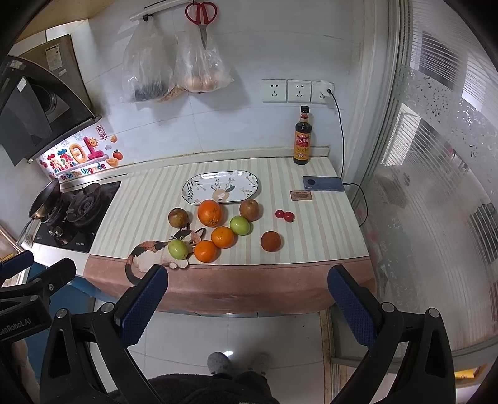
If y grows downward from the top of the photo, does the bottle at [303, 128] have a smaller y than the green apple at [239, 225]?
yes

Does nudging the phone on its left side, as the camera sees it, move it closer or farther, relative to the green apple?
farther

In the camera's view, which way would the green apple need to slide to line up with the phone: left or right?
right

